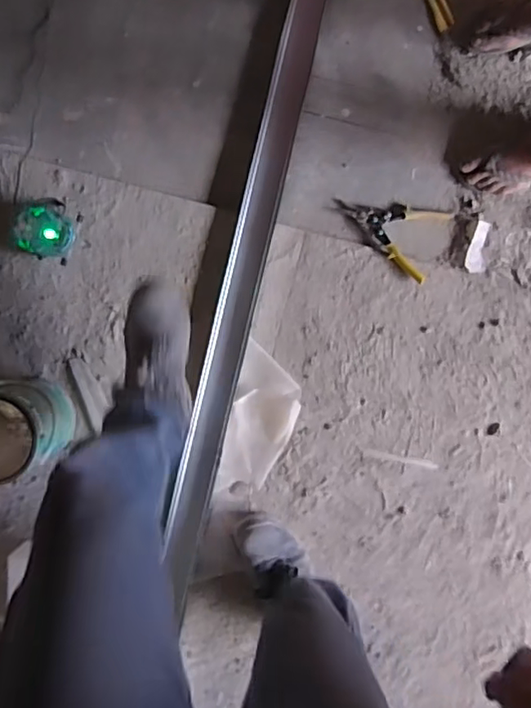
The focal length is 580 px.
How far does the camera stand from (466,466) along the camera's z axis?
124.4cm

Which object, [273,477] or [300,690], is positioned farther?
[273,477]

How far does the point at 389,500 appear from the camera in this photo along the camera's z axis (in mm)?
1254

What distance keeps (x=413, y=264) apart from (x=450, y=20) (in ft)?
1.726

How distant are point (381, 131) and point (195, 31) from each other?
462 millimetres

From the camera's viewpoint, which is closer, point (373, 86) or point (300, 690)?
point (300, 690)

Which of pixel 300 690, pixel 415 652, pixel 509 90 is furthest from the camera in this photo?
pixel 415 652

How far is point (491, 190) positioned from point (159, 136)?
27.85 inches

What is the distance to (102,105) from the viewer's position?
3.916 feet

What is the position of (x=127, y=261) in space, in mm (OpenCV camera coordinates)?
(-291, -199, 1205)

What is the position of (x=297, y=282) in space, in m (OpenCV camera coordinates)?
(0.066, -0.152, 1.196)

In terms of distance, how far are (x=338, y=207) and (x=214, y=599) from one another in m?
0.851

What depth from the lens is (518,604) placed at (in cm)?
128.4

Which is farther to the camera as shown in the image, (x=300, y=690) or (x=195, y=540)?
(x=195, y=540)

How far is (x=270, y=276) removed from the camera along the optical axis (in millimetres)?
1196

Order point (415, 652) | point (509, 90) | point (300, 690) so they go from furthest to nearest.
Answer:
point (415, 652) → point (509, 90) → point (300, 690)

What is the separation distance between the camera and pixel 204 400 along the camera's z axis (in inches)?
48.18

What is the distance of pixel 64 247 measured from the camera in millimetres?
1187

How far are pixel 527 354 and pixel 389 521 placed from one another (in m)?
0.441

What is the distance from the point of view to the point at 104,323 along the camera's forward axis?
1217mm

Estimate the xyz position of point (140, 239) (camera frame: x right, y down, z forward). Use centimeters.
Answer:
(-26.6, -24.6, 120.1)

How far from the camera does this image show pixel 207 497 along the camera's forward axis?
1.231 meters

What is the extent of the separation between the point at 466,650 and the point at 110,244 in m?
1.104
